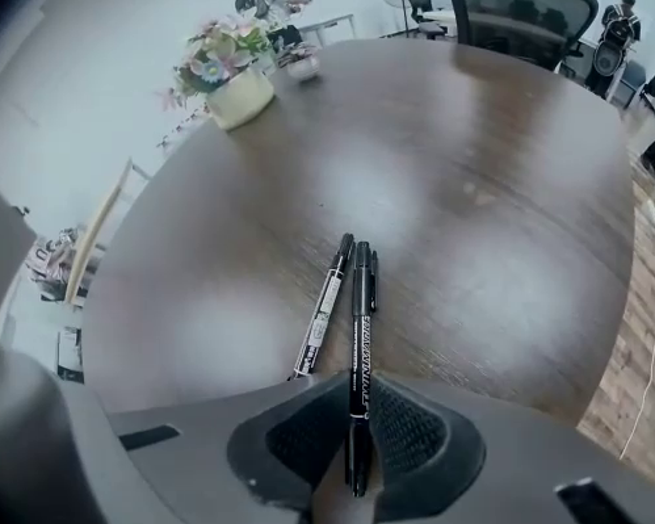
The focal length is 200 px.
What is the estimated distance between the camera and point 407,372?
10.2 cm

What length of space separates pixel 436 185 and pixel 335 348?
14.3 cm

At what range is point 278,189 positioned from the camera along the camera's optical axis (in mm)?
197

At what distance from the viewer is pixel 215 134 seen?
35.9 cm

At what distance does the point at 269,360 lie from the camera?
132 millimetres

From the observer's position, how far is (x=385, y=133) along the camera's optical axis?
18.1 cm

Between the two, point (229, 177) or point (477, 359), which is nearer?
point (477, 359)

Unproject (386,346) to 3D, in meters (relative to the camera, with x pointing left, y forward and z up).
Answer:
(-0.035, 0.109, -0.051)

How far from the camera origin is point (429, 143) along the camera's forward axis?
15.7cm

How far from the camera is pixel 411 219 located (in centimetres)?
13.3

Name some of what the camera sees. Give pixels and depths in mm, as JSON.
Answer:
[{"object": "black pen", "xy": [361, 339], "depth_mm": 110}]

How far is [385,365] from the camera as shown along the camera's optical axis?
0.106 meters

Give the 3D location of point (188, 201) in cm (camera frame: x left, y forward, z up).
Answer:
(21.2, 27.4, 9.2)

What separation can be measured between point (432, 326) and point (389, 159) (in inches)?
5.75

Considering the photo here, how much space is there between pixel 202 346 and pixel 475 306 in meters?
0.219

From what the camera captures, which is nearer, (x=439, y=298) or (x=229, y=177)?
(x=439, y=298)

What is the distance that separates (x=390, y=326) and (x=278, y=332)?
7.8 centimetres

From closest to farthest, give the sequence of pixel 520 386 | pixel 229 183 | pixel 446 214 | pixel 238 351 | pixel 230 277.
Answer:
pixel 520 386 → pixel 446 214 → pixel 238 351 → pixel 230 277 → pixel 229 183
